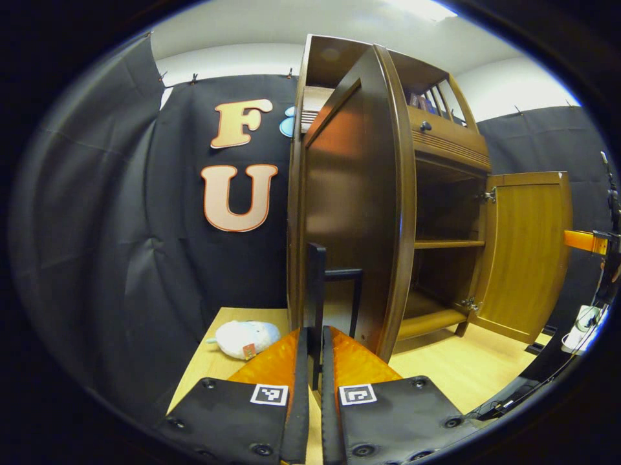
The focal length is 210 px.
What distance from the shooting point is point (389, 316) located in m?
0.118

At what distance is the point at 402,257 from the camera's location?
0.379 ft

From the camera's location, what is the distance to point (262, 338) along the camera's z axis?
0.486 m

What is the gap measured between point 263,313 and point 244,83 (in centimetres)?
131.7

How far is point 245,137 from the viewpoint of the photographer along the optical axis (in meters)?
0.792

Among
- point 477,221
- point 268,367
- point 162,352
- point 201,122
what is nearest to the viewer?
point 268,367

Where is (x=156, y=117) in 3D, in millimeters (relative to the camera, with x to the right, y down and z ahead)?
(-767, -662, 658)

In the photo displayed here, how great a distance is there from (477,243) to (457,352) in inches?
15.08

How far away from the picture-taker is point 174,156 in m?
0.740

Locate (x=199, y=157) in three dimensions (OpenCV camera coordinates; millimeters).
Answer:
(-497, -386, 778)

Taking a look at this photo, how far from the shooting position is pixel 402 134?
10.9 cm

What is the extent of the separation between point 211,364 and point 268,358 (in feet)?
1.659

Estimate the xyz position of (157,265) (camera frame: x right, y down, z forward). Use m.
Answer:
(-0.645, 0.156, 0.689)

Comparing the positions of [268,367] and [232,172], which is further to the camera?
[232,172]

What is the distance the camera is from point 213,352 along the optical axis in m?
0.456

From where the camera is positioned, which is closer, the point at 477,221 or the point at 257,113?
the point at 477,221

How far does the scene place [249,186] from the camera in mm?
803

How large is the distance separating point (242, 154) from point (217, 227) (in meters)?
0.371

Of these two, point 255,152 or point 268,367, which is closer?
point 268,367

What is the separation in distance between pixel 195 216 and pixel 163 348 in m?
0.699

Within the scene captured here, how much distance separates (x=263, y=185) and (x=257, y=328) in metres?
0.606

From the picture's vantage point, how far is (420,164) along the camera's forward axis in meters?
0.432

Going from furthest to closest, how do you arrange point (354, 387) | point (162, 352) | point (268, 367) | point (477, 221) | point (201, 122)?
point (201, 122)
point (162, 352)
point (477, 221)
point (268, 367)
point (354, 387)
